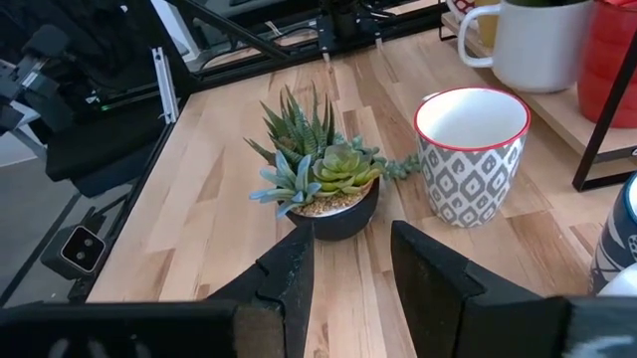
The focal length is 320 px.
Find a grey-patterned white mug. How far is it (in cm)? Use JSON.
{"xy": [472, 120], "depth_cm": 28.7}
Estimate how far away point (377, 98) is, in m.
0.503
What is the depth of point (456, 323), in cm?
6.4
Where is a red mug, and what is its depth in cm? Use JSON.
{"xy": [613, 26], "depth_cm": 23.8}
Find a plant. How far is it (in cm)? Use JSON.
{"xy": [345, 170], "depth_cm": 28.5}
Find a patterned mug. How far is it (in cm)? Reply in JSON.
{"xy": [615, 253], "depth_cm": 18.2}
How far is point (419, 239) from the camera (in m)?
0.089
